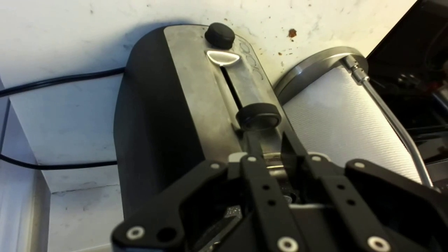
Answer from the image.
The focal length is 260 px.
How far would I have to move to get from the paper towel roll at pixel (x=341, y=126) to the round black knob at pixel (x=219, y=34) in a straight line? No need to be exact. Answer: That's roughly 22 cm.
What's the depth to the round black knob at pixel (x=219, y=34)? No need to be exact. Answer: Approximately 23 cm.
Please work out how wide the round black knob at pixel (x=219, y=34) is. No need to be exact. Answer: roughly 3 cm
